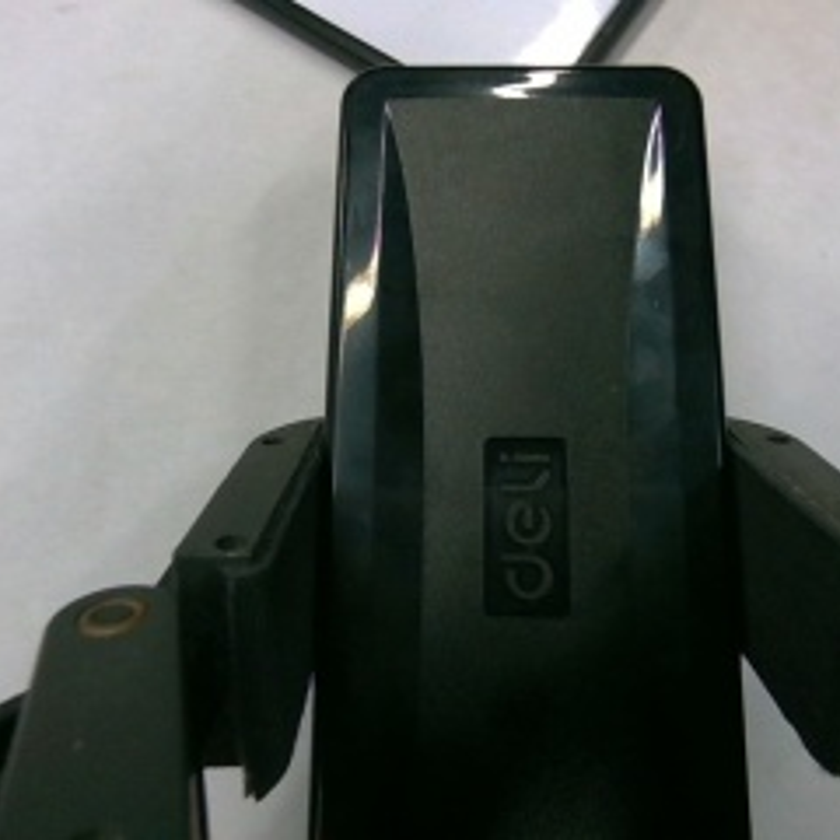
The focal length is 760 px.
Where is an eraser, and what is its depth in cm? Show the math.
Position in the image: (526, 460)
Endpoints: (330, 453), (722, 453)
Span in the image = 722 - 330 = 392 px
True span ≈ 4.4 cm
Distance from the camera = focal length · true span / span in the image = 760 · 4.4 / 392 = 8.5 cm
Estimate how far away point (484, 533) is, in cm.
8.4
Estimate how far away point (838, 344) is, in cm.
12.3
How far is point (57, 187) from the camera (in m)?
0.133
